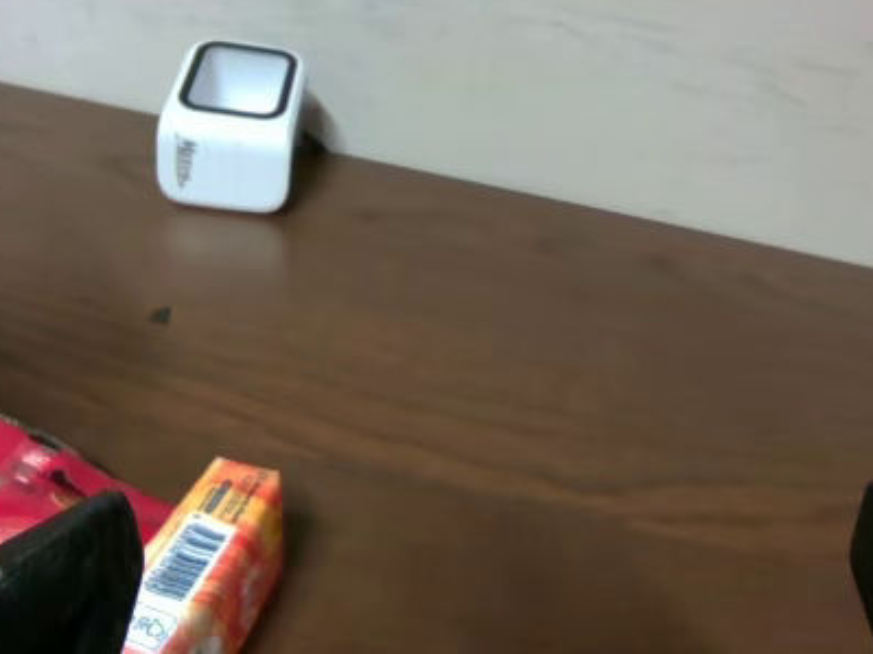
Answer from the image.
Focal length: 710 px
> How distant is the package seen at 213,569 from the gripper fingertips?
Around 0.147 m, I'd say.
